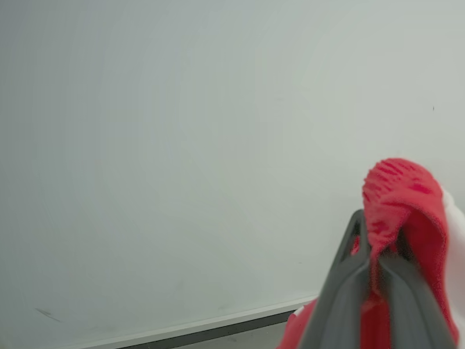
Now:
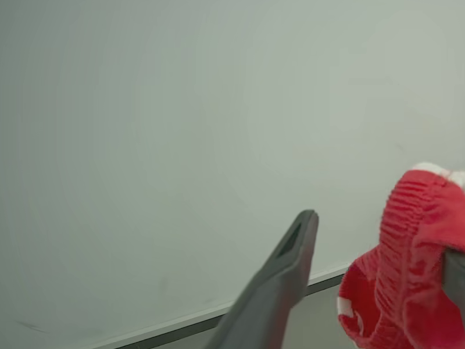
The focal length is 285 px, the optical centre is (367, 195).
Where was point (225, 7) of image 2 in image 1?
[280, 24]
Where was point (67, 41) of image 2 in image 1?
[128, 42]
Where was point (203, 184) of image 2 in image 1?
[236, 191]
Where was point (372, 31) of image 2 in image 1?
[416, 57]
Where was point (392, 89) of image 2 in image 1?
[429, 115]
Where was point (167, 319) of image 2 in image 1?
[181, 322]
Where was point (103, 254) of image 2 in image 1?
[130, 250]
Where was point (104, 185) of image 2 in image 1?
[142, 183]
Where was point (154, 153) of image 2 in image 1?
[194, 156]
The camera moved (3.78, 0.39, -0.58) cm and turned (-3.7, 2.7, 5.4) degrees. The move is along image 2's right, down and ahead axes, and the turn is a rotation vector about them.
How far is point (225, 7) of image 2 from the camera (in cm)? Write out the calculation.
In image 1: (280, 24)
Lens distortion: too large to triangulate
Estimated depth ≈ 49.2 cm
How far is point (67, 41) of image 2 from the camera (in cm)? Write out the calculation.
In image 1: (128, 42)
Lens distortion: too large to triangulate
Estimated depth ≈ 41.4 cm
